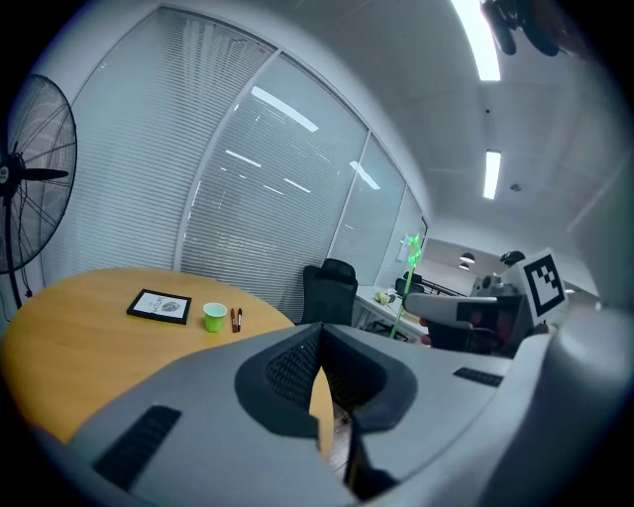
**what is distance of the green cup at (215, 316) to the camera
A rough figure will do.**
0.4 m

**Length of the straight line joining the green cup at (215, 316) and the point at (440, 183)? A rough figure will do.**
4.3 m

**Nearer to camera: the point at (330, 222), or the point at (453, 252)?**
the point at (330, 222)

